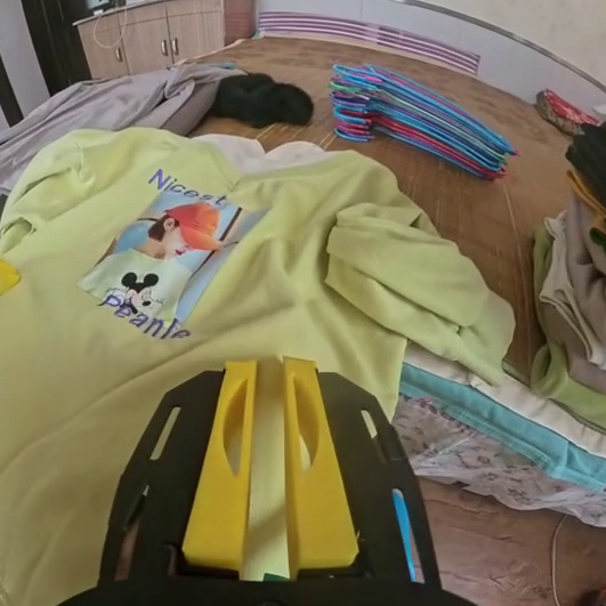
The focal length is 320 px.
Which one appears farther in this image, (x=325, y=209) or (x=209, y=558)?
(x=325, y=209)

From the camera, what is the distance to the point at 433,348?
1.030 feet

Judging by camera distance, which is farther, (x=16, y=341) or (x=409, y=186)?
(x=409, y=186)

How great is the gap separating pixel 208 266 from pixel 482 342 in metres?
0.312

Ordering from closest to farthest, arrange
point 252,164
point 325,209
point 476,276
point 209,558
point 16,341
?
point 209,558, point 16,341, point 476,276, point 325,209, point 252,164

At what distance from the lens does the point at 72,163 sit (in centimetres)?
41.0

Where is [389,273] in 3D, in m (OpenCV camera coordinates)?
(0.085, -0.031, 0.312)

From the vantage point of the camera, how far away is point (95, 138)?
45.5 centimetres

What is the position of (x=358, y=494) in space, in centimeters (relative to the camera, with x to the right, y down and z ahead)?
(1.4, 4.4, 6.5)

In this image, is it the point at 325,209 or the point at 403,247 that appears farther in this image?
the point at 325,209

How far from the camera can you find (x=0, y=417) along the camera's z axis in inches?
7.07

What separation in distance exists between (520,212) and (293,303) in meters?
0.595

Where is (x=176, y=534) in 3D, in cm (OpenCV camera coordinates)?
(-2.6, 4.7, 5.1)

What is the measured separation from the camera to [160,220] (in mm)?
365

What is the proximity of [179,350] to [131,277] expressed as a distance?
120 mm

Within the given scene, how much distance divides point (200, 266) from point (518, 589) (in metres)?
1.225

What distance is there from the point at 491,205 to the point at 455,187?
80 millimetres

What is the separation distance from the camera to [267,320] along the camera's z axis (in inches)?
11.07

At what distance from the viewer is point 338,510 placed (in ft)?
0.200

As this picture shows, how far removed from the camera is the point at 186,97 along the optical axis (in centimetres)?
64.0

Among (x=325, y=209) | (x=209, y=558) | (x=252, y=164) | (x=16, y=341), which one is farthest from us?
(x=252, y=164)

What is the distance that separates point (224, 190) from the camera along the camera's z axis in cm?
42.1

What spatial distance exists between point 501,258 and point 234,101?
644 mm
